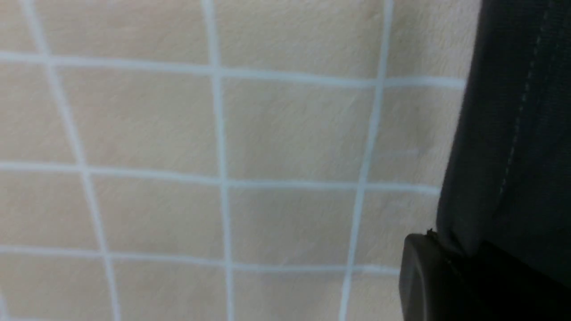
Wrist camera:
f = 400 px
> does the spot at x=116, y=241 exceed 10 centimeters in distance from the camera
Yep.
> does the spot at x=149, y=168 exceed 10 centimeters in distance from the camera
Yep.
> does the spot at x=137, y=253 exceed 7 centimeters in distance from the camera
Yep.
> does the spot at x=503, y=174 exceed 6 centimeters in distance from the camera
Yep.
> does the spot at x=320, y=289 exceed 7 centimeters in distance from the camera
Yep.
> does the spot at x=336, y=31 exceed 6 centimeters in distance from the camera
Yep.
